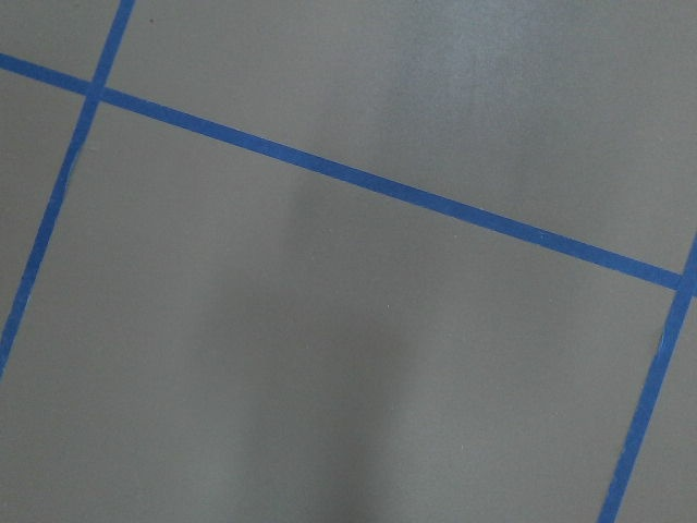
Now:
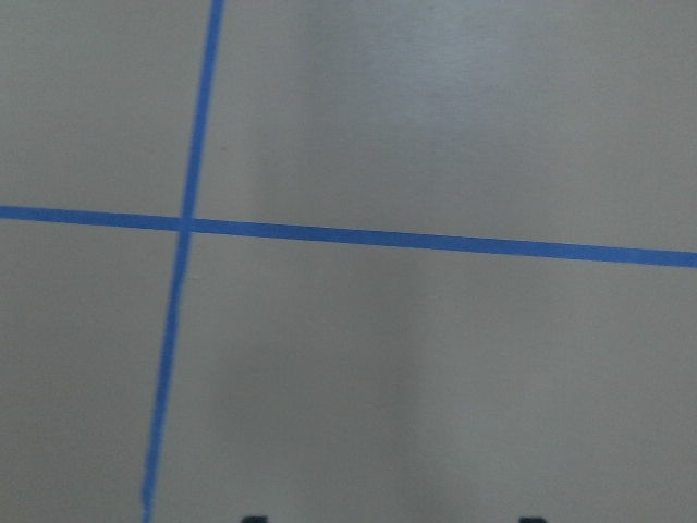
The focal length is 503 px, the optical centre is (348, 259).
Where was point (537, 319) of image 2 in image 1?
[575, 336]
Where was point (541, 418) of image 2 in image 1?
[554, 444]
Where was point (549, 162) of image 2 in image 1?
[630, 164]
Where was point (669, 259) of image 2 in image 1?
out of view
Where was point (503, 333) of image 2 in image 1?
[534, 343]
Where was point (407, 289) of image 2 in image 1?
[438, 271]
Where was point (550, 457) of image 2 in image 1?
[553, 487]
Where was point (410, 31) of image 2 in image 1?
out of view
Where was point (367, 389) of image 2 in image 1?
[370, 371]
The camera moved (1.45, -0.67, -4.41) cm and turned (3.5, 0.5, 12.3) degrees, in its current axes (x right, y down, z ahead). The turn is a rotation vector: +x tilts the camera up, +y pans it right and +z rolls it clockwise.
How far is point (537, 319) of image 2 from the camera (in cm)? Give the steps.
Match in image 1: (575, 336)
Lens distortion: small
With the camera's turn undone = (575, 336) rotated by (-3.5, -0.5, -12.3) degrees = (586, 317)
Disparity in x = 586 - 537 = 49 px
Pixels from centre = 586 - 348 = 238 px
Depth = (focal length × move right - pixels from centre × move ahead) / disparity = (503 × 1.45 - 238 × (-4.41)) / 49 = (729.35 - (-1049.58)) / 49 = 1778.93 / 49 = 36.3 cm
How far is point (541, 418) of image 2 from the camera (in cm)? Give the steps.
Match in image 1: (554, 444)
Lens distortion: small
With the camera's turn undone = (554, 444) rotated by (-3.5, -0.5, -12.3) degrees = (592, 430)
Disparity in x = 592 - 541 = 51 px
Pixels from centre = 592 - 348 = 244 px
Depth = (focal length × move right - pixels from centre × move ahead) / disparity = (503 × 1.45 - 244 × (-4.41)) / 51 = (729.35 - (-1076.04)) / 51 = 1805.39 / 51 = 35.4 cm
